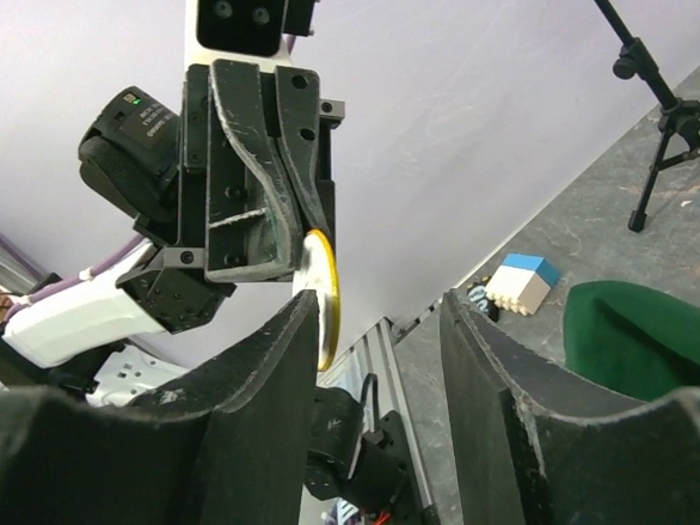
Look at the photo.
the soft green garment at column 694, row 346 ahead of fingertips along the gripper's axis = 0.047 meters
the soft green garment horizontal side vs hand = right
